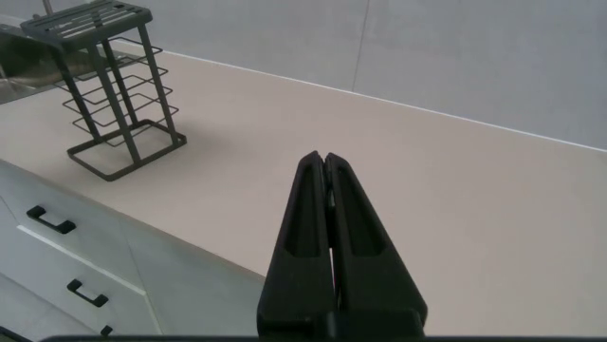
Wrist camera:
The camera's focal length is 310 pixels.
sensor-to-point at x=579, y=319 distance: 12.4 inches
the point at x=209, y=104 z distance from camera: 23.5 inches
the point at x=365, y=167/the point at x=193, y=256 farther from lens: the point at x=365, y=167
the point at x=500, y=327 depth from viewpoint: 12.0 inches
